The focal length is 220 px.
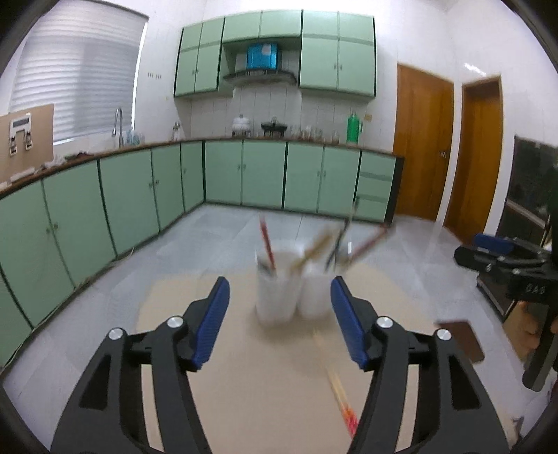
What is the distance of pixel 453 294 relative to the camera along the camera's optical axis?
1134 millimetres

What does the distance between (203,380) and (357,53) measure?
261.6cm

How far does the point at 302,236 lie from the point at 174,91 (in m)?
2.409

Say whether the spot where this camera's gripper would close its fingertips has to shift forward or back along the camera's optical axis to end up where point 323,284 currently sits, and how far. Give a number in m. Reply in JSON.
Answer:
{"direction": "forward", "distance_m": 0.200}

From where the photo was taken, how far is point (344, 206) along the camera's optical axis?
7.240 ft

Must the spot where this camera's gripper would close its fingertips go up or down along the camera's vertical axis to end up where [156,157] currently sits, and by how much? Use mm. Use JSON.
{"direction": "up", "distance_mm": 620}

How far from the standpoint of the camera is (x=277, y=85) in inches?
90.20

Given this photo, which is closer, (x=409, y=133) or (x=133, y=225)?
(x=133, y=225)

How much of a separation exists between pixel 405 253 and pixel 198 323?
6.462 ft

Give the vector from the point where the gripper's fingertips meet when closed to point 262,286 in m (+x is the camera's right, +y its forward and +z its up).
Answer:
(-0.026, 0.174, -0.049)

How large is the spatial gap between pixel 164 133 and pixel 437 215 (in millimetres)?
3886

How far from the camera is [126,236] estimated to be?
1298 millimetres

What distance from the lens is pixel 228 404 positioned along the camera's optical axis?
0.210 m

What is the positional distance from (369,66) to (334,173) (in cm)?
126.5

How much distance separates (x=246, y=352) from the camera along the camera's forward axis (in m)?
0.298

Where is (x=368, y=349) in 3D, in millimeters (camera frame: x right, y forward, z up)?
(33, 66, -45)

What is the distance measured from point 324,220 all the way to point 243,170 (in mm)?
1025

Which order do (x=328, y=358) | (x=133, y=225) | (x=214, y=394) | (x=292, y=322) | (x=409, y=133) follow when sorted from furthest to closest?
(x=409, y=133), (x=133, y=225), (x=292, y=322), (x=328, y=358), (x=214, y=394)

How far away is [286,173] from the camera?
7.173 ft

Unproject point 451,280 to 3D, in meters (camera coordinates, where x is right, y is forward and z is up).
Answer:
(1.388, 1.297, -0.417)

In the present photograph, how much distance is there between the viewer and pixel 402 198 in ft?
8.451

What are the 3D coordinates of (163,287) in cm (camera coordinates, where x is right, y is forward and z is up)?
(-26.0, 41.2, -13.1)

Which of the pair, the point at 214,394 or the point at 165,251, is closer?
the point at 214,394

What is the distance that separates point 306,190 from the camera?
7.285ft

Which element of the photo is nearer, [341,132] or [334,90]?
[334,90]

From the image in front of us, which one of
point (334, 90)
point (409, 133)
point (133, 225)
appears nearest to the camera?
point (133, 225)

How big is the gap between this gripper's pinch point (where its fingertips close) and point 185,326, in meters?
0.069
